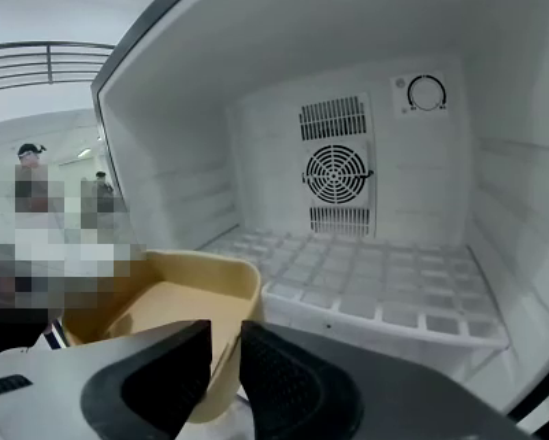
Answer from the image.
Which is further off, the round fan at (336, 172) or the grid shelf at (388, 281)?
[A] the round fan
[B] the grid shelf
A
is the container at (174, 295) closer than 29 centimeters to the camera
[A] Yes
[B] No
A
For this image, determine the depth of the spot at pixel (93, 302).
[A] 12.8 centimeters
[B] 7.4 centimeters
A
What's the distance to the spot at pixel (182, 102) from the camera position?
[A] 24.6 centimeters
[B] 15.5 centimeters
A
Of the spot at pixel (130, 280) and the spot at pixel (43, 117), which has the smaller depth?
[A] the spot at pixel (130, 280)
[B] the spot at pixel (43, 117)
A
